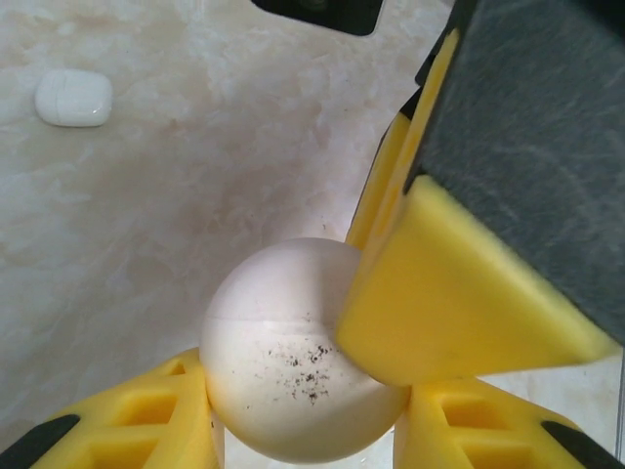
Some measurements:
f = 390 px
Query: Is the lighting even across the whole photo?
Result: No, some areas are bright while others are in shadow.
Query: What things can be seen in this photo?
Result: A speckled white ball, a small white case, yellow and black gripper parts, a dark object at the top edge, and a marbled surface
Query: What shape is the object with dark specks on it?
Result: Round, like a ball
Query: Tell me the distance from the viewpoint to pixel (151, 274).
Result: About 0.224 m.
